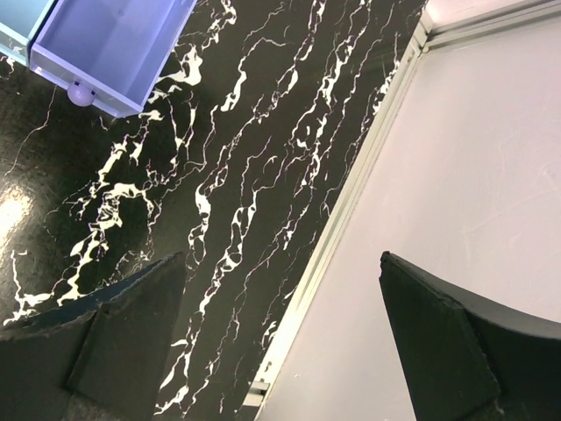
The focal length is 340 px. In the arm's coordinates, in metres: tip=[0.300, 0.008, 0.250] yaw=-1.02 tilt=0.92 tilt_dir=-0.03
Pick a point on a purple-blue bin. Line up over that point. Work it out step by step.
Purple-blue bin: at (103, 50)
Where the gripper would land: (144, 207)
Offset right in the image ≈ -0.028 m
Offset up in the image ≈ 0.144 m
Image right, in the arm's axes = (cos(yaw), sin(yaw)) = (cos(-1.02), sin(-1.02)) = (0.523, -0.852)
Image up, in the arm's axes = (-sin(yaw), cos(yaw)) = (0.852, 0.523)
Move = offset right · image right + offset up · image up = -0.028 · (0.523, -0.852) + 0.144 · (0.852, 0.523) = (0.108, 0.099) m
New position = tip + move = (0.300, 0.008) + (0.108, 0.099) = (0.408, 0.107) m
Length of the move = √(0.108² + 0.099²) = 0.147 m
Lined up to begin with (within 0.02 m)? 0.147 ≥ 0.02, so no
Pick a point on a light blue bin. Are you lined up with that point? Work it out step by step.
Light blue bin: at (22, 17)
Where the gripper would land: (144, 207)
Offset right in the image ≈ -0.084 m
Offset up in the image ≈ 0.158 m
Image right, in the arm's axes = (cos(yaw), sin(yaw)) = (cos(-1.02), sin(-1.02)) = (0.523, -0.852)
Image up, in the arm's axes = (-sin(yaw), cos(yaw)) = (0.852, 0.523)
Move = offset right · image right + offset up · image up = -0.084 · (0.523, -0.852) + 0.158 · (0.852, 0.523) = (0.091, 0.154) m
New position = tip + move = (0.300, 0.008) + (0.091, 0.154) = (0.391, 0.162) m
Length of the move = √(0.091² + 0.154²) = 0.179 m
Lined up (within 0.02 m)? 0.179 ≥ 0.02, so no
